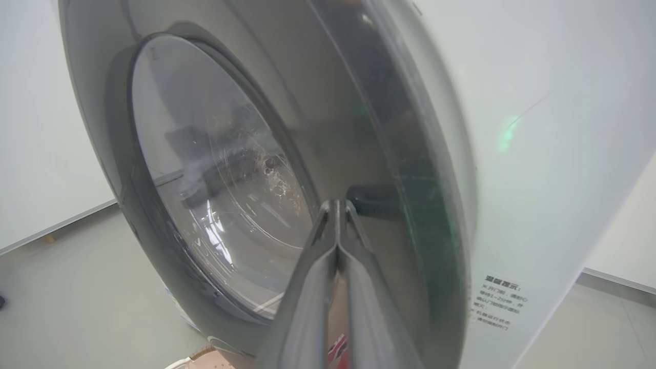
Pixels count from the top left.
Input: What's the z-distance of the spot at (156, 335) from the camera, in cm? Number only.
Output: 56.4
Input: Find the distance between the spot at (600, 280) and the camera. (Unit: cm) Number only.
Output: 65.7
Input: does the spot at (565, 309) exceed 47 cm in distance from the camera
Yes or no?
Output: yes
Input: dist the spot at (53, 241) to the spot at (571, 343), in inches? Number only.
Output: 61.3
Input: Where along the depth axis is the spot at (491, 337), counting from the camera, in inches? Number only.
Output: 6.4
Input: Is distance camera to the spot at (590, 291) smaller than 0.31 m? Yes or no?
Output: no
